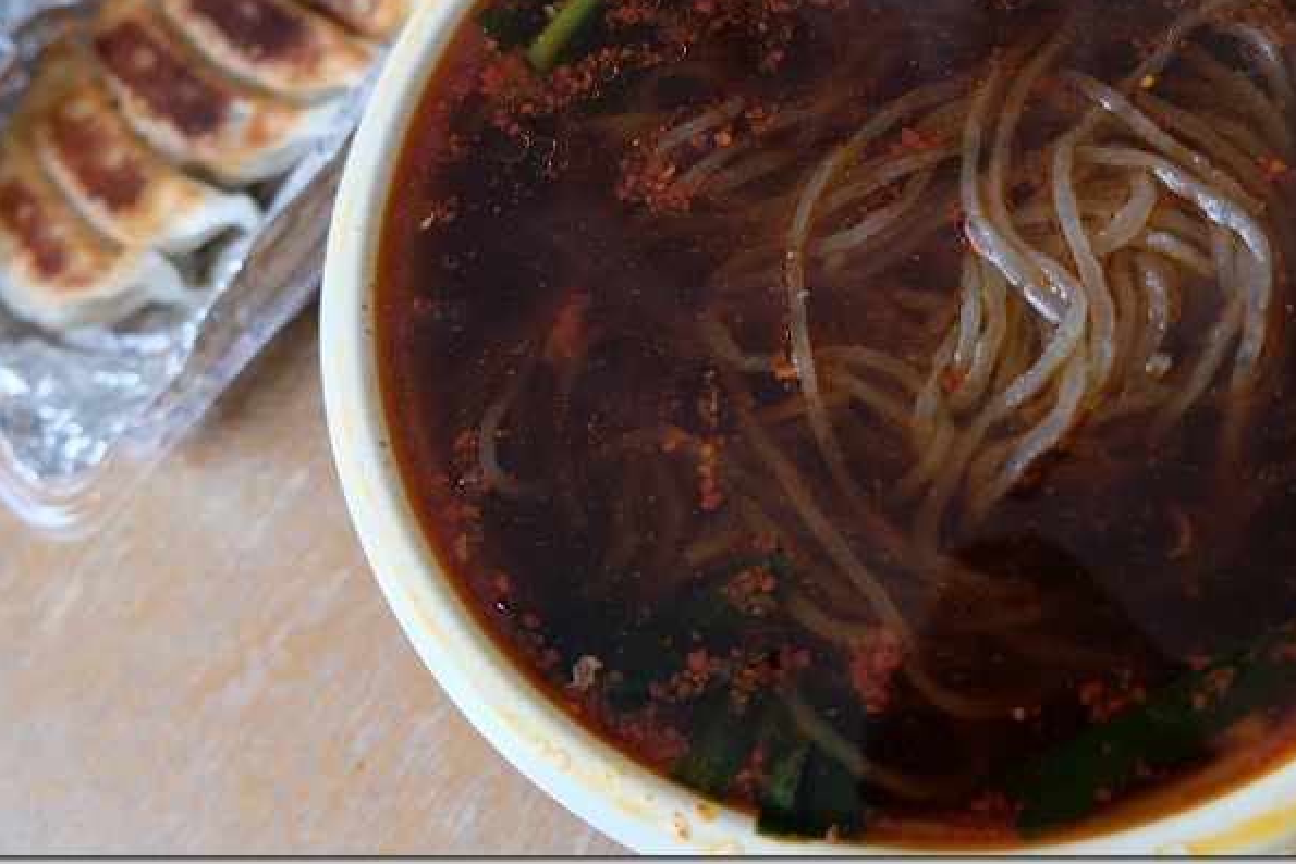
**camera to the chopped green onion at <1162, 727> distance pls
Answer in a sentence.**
Seen from the camera, the chopped green onion at <1162, 727> lies at a depth of 0.351m.

